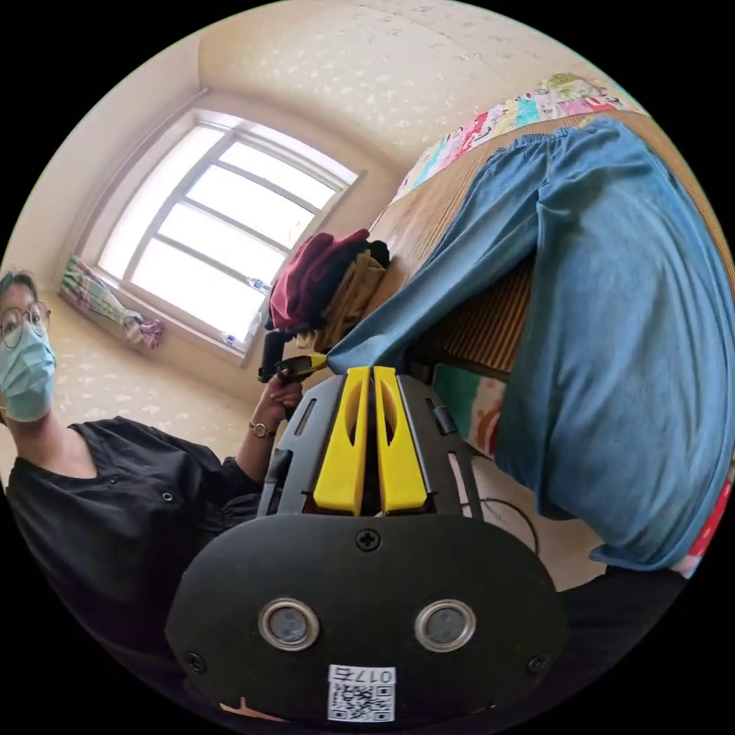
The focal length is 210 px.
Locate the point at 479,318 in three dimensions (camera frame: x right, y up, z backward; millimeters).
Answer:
(130, 65, -223)

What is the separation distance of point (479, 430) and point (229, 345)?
173.9 centimetres

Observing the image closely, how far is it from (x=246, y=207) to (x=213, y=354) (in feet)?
3.946

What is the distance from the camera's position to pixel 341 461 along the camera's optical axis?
70 millimetres

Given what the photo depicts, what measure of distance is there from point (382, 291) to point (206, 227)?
5.896ft

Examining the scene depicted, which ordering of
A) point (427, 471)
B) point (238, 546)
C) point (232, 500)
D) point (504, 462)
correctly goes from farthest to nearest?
point (232, 500) > point (504, 462) > point (427, 471) > point (238, 546)

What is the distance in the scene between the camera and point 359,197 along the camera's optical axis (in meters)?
1.323

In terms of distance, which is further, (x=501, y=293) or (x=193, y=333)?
(x=193, y=333)

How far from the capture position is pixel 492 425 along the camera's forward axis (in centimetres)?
17.5

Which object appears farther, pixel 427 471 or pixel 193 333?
pixel 193 333

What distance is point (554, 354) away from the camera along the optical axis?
0.131 meters

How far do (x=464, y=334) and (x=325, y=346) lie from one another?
39.1cm

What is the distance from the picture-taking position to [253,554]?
0.038 metres

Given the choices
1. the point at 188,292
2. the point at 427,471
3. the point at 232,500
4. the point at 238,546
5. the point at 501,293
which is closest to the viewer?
the point at 238,546

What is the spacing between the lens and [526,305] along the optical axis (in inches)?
7.04

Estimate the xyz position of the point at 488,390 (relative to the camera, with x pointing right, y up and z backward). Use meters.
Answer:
(0.115, -0.014, -0.185)

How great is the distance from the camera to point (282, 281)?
0.549 m

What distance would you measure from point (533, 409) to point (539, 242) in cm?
19.0

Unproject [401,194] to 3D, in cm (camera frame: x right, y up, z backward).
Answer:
(17.9, 94.7, -88.3)

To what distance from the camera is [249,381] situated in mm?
1512

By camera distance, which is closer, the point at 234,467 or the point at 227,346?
the point at 234,467

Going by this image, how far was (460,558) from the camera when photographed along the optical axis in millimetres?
38

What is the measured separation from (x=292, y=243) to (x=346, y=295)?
1.342m
